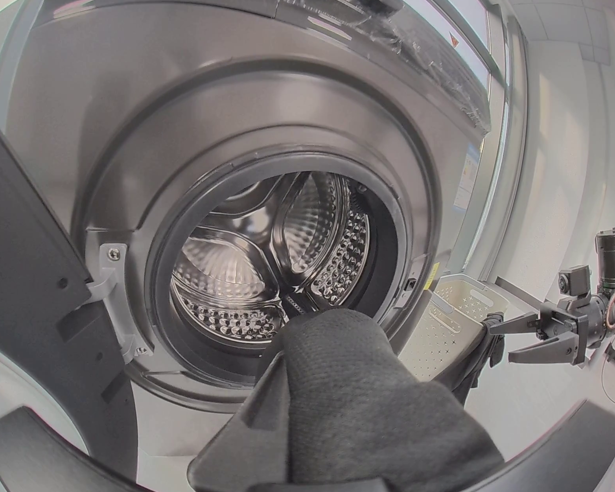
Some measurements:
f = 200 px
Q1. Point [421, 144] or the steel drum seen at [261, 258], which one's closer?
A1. point [421, 144]

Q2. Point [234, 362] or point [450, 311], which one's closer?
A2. point [234, 362]

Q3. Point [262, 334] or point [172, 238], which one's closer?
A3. point [172, 238]

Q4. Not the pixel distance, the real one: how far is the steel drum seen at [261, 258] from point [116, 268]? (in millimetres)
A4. 380

